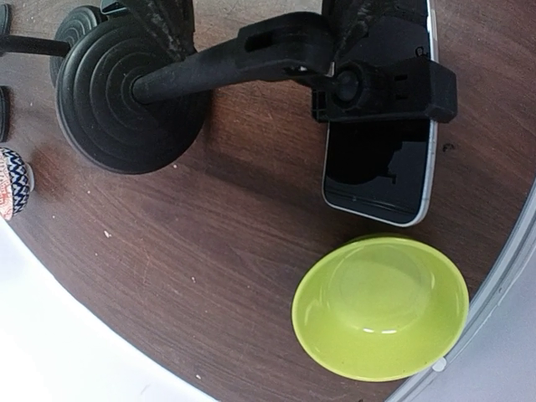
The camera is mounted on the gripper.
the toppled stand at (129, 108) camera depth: 16.0 cm
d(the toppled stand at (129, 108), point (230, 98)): 7.9 cm
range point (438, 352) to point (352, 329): 6.9 cm
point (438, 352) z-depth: 14.1 cm
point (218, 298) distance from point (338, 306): 11.8 cm
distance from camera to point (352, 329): 19.1 cm
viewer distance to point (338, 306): 19.7 cm
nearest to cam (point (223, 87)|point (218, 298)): point (223, 87)
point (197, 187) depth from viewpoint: 23.7 cm
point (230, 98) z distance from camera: 20.8 cm
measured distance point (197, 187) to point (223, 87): 8.7 cm
